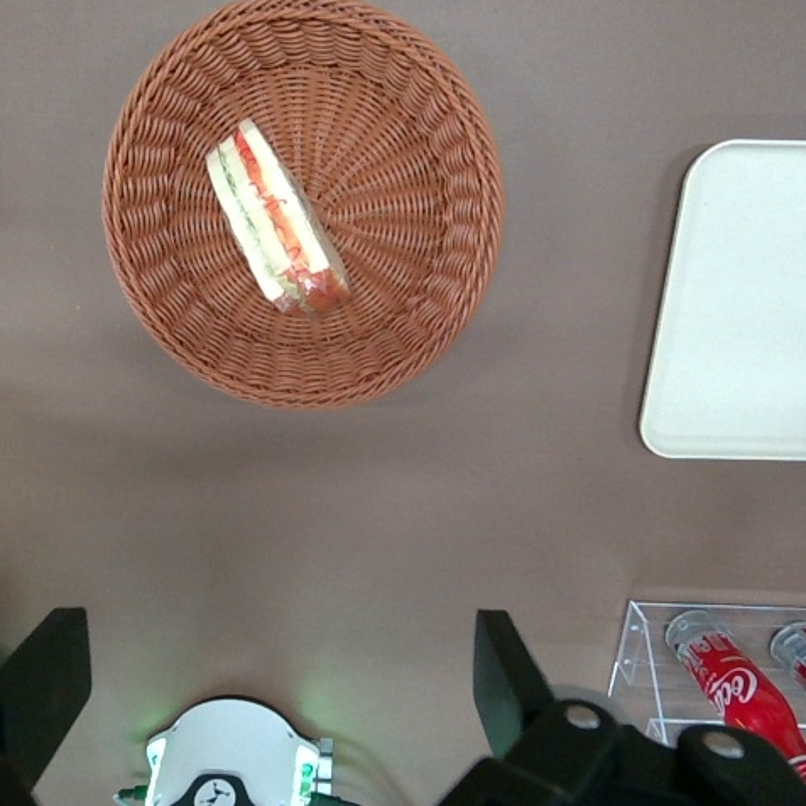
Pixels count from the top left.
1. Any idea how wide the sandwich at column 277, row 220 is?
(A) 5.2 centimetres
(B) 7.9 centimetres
(A)
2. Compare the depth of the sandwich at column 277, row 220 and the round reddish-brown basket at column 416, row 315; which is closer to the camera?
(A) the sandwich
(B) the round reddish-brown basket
(A)
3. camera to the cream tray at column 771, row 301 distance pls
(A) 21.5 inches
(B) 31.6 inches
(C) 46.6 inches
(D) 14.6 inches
(A)
